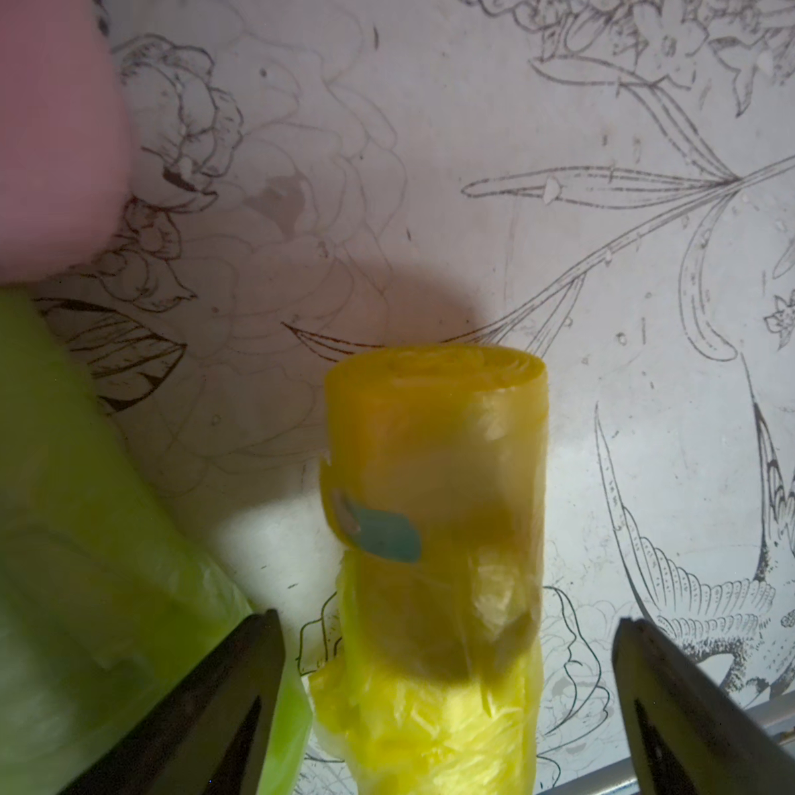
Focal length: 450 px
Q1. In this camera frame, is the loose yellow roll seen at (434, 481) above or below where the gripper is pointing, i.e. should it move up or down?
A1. up

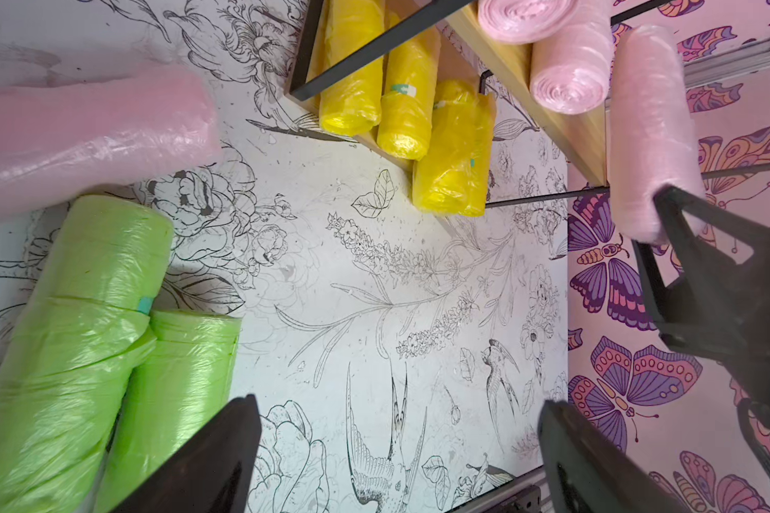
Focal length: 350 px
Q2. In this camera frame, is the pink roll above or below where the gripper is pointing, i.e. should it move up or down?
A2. up

